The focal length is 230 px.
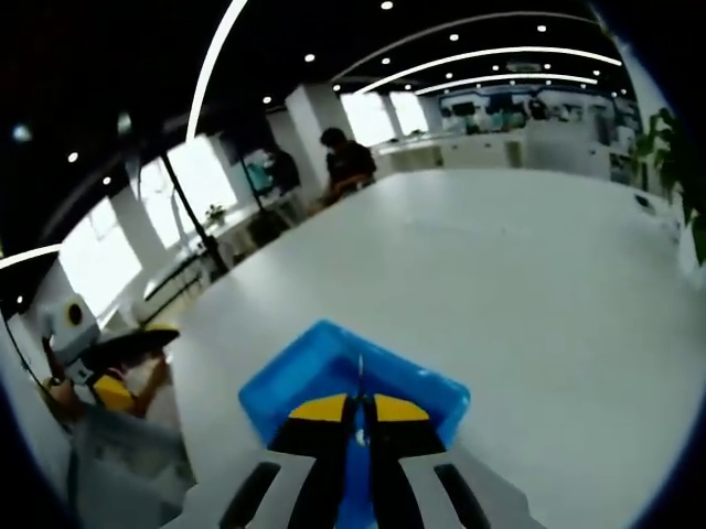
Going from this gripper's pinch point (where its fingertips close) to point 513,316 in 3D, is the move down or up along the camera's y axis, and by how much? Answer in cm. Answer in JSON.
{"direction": "up", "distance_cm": 2.2}

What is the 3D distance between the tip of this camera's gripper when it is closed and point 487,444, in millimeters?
118

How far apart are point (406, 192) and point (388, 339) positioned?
0.62m

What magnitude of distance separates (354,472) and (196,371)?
324mm

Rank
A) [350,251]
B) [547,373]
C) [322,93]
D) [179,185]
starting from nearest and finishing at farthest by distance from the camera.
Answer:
[547,373]
[350,251]
[179,185]
[322,93]

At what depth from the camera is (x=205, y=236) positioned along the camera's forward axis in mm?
772

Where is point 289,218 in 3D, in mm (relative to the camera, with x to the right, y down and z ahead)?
(-658, -611, 2161)

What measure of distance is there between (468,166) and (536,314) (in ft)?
8.15

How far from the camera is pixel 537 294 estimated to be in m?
0.22

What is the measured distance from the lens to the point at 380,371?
202mm

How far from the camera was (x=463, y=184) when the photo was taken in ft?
2.12

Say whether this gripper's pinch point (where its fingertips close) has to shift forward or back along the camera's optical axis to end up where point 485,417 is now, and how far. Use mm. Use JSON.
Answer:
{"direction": "forward", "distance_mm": 22}

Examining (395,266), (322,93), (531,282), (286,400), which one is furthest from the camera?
(322,93)

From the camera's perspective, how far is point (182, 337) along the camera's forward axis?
43.2cm

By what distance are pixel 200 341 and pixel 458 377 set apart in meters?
0.47

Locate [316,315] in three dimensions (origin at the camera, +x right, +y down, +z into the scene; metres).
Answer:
(-0.061, 0.052, 0.342)

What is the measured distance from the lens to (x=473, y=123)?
11.866 ft

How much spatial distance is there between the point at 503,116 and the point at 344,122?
10.308 ft

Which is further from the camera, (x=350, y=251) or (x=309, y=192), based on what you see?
(x=309, y=192)

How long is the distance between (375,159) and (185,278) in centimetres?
346.4

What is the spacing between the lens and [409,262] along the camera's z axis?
0.38 meters

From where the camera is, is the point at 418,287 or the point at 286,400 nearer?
the point at 286,400

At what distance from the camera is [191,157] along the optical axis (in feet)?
8.93

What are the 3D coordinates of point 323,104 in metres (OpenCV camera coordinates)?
(-0.530, -2.842, 2.926)

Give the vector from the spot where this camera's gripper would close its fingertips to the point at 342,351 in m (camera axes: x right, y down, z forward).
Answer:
(-0.019, 0.012, 0.115)

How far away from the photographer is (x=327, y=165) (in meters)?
2.01
